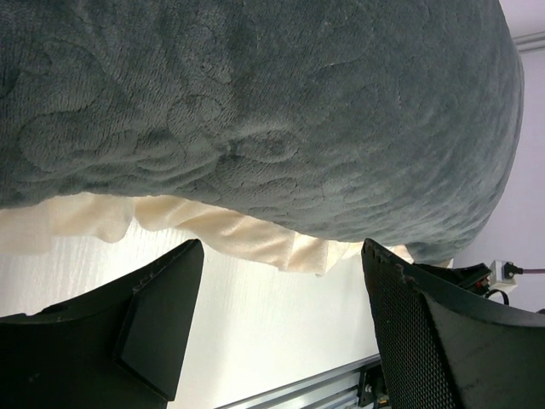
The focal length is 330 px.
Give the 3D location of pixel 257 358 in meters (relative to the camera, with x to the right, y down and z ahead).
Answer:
(-0.023, 0.186, 0.402)

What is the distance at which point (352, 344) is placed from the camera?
0.55 meters

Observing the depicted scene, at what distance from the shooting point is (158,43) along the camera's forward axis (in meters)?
0.14

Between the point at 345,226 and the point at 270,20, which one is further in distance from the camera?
the point at 345,226

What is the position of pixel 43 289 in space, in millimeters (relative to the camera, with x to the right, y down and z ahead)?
(-174, 63, 245)

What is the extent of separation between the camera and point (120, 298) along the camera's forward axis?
8.3 cm

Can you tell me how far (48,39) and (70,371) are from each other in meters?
0.12

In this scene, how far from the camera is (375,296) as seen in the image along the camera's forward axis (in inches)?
5.10

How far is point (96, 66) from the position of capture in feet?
0.43

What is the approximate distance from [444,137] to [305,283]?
26.7 cm

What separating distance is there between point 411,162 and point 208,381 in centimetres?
30.2

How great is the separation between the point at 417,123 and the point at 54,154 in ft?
0.69

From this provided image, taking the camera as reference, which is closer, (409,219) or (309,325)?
(409,219)

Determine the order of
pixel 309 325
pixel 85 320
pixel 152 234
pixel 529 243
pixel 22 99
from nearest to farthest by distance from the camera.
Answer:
1. pixel 85 320
2. pixel 22 99
3. pixel 152 234
4. pixel 309 325
5. pixel 529 243

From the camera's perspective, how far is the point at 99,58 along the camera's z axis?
132mm

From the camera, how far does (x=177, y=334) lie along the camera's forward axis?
11.7 centimetres

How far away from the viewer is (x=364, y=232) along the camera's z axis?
0.30m
